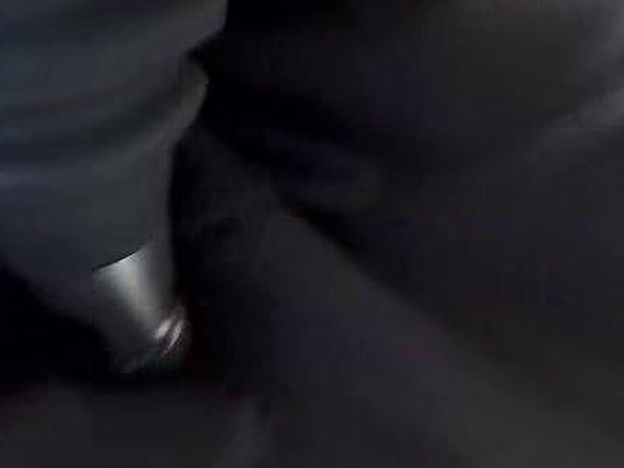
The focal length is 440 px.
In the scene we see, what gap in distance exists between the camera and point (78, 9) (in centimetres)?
6.8

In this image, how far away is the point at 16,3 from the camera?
0.208ft

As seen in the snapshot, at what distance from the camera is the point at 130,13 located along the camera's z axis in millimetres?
74

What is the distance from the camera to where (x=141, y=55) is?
71 millimetres

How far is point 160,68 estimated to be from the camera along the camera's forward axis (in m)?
0.069

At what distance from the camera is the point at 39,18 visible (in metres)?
0.067
